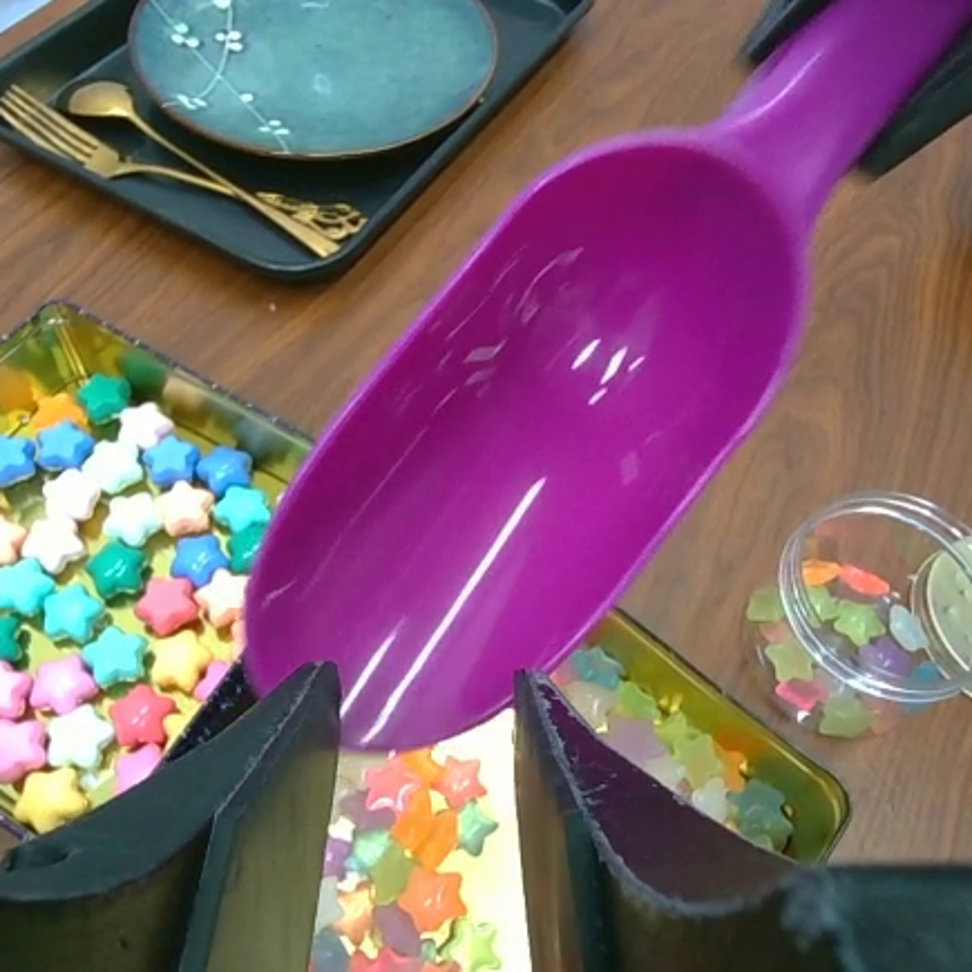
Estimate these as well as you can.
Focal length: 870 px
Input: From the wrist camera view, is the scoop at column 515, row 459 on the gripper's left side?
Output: No.
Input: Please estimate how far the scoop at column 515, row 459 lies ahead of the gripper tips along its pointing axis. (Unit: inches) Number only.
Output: 1.7
